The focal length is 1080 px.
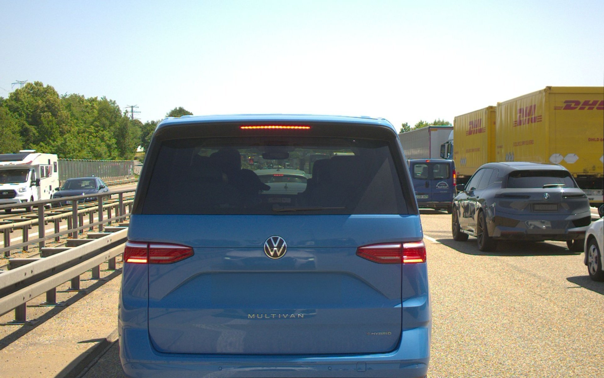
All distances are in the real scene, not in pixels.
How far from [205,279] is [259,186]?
0.77 m

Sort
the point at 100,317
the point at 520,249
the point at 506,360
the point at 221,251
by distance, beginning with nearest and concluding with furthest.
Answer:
the point at 221,251, the point at 506,360, the point at 100,317, the point at 520,249

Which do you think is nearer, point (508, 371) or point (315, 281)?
point (315, 281)

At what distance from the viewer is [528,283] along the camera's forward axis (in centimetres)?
1484

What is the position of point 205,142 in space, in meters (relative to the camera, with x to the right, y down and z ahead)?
(-0.54, -0.24, 6.16)

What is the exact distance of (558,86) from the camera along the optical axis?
3256cm

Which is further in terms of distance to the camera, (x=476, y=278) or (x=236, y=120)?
(x=476, y=278)

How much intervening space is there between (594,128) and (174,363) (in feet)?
93.3

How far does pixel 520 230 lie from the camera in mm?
19466

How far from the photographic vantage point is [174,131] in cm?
606

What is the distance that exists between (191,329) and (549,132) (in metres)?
28.5

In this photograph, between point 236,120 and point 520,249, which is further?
point 520,249

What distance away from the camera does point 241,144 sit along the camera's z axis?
6.24 metres

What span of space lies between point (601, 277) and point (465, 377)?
24.3ft

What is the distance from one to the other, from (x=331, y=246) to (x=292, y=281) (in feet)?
0.99

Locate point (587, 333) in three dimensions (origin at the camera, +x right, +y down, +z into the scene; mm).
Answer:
(2749, 1408, 10301)

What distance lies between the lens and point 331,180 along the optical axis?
618cm

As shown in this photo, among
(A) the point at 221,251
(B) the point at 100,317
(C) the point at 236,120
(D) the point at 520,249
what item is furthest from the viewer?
(D) the point at 520,249

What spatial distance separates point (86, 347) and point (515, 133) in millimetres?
30948

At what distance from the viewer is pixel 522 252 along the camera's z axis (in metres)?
20.2

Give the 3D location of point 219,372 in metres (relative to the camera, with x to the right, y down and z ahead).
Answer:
(-0.45, 1.03, 5.98)

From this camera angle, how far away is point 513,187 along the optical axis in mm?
19922

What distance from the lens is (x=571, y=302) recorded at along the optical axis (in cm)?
1270
